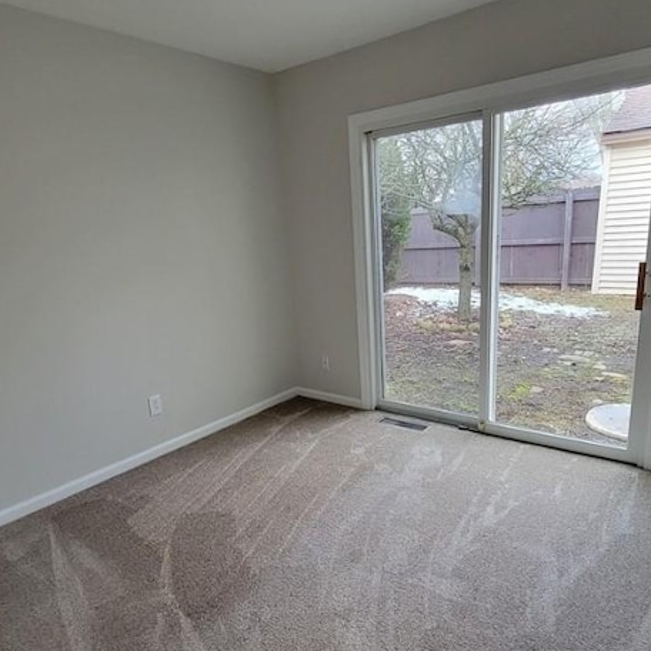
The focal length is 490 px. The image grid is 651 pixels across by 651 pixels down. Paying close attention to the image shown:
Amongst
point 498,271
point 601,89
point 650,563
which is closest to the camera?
point 650,563

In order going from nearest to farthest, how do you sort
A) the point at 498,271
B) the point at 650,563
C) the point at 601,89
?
the point at 650,563 < the point at 601,89 < the point at 498,271

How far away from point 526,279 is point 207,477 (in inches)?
83.6

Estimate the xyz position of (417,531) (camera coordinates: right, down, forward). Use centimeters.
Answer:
(41, 92, 212)

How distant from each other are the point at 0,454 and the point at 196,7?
91.3 inches

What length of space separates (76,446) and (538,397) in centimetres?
264

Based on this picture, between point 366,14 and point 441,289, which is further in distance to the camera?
point 441,289

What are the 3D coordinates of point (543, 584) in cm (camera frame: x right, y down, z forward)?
(82, 97, 177)

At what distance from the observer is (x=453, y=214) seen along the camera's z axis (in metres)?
3.01

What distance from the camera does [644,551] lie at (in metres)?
1.91

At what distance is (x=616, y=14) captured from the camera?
2273 millimetres

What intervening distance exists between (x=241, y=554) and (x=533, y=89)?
261cm

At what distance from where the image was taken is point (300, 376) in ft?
13.0

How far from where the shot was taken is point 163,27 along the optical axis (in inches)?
103

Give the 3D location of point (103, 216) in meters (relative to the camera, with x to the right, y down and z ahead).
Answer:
(-1.17, -0.57, 2.64)

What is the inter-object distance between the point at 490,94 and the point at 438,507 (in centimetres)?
214

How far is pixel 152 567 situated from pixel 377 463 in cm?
130

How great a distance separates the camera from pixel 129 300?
2790 millimetres

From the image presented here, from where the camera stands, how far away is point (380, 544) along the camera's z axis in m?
2.04

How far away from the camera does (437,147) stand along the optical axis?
301cm

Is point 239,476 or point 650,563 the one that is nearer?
point 650,563

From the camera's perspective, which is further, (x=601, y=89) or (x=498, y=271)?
(x=498, y=271)

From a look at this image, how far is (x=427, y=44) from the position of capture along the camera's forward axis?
9.28ft
